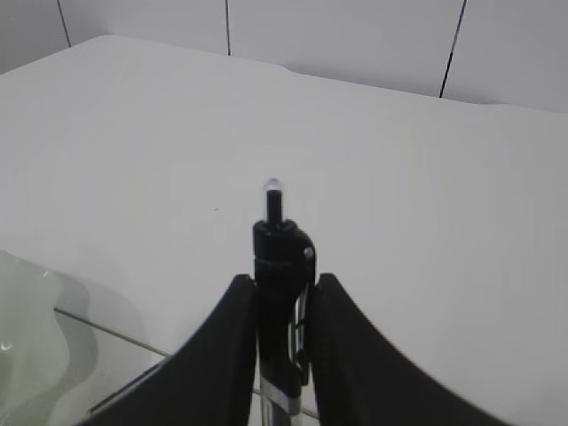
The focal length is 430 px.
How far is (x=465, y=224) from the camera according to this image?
45.3cm

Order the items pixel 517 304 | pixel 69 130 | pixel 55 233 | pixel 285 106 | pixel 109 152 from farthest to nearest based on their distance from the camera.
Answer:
1. pixel 285 106
2. pixel 69 130
3. pixel 109 152
4. pixel 55 233
5. pixel 517 304

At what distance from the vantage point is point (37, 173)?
1.696 ft

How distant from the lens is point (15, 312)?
322 millimetres

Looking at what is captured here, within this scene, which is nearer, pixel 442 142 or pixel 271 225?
pixel 271 225

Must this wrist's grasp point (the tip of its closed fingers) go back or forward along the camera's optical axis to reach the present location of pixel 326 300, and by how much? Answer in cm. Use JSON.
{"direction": "back", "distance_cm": 2.1}

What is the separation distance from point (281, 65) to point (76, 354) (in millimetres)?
624

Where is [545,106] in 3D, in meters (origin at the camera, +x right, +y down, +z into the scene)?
(0.396, -0.136, 0.671)

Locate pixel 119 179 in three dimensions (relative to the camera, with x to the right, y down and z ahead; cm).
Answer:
(-19.3, -1.9, 50.9)

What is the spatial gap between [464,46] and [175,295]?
56.2 cm

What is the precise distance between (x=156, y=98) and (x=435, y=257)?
1.610 feet

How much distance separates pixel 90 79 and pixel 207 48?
9.13 inches

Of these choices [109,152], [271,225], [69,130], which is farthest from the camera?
[69,130]

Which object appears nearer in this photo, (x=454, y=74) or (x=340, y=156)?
(x=340, y=156)

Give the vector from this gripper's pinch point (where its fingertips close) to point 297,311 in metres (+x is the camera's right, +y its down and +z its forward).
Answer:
(0.004, 0.004, -0.011)

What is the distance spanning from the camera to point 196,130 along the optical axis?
1.996 ft

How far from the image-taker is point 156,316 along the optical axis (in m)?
0.355

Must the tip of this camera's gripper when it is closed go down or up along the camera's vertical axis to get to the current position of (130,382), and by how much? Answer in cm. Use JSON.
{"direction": "down", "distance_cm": 10.6}

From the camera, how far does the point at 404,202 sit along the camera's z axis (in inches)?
18.99

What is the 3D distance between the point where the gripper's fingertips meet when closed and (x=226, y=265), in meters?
0.288

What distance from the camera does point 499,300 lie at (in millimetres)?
374

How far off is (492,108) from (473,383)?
48.6 cm

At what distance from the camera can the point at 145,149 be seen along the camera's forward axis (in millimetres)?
564

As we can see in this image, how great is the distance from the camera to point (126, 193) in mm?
489

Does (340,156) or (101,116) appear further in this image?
(101,116)

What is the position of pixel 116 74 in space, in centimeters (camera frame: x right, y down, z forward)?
(-29.5, -21.2, 76.6)

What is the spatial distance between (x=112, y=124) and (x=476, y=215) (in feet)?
1.597
